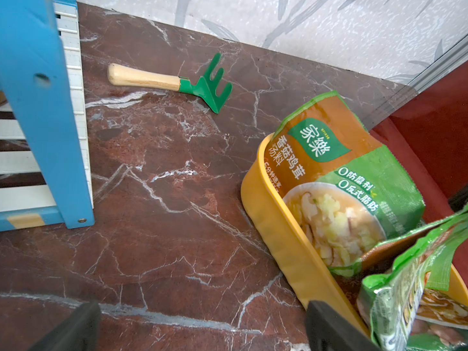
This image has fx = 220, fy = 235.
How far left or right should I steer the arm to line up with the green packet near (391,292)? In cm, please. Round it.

11 cm to the right

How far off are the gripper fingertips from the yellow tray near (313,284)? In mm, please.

138 mm

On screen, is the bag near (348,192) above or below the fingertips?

above

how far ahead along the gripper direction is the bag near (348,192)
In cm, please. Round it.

9 cm

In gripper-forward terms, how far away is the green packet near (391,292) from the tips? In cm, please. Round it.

3 cm

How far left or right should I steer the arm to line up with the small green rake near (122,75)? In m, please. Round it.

0.09 m to the left

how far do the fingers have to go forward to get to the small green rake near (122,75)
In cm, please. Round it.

22 cm

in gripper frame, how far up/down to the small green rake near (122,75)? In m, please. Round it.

0.09 m up

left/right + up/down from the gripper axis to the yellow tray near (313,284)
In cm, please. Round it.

10 cm to the right / 7 cm down

